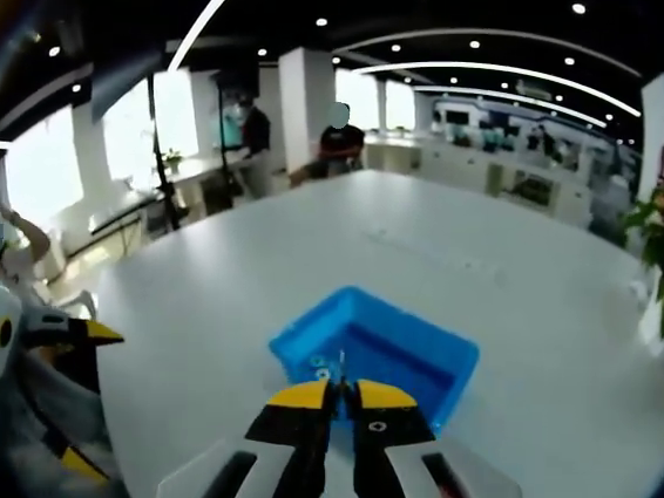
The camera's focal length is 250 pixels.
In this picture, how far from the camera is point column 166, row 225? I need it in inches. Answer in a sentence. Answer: From the viewpoint of this photo, point column 166, row 225 is 76.4 in away.
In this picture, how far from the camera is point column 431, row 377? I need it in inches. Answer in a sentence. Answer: From the viewpoint of this photo, point column 431, row 377 is 8.7 in away.
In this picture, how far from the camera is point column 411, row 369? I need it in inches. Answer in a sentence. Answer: From the viewpoint of this photo, point column 411, row 369 is 9.2 in away.
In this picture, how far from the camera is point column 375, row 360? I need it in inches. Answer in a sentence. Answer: From the viewpoint of this photo, point column 375, row 360 is 9.9 in away.
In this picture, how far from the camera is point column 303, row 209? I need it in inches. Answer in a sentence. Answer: From the viewpoint of this photo, point column 303, row 209 is 27.5 in away.
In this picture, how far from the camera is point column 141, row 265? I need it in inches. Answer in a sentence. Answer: From the viewpoint of this photo, point column 141, row 265 is 18.5 in away.
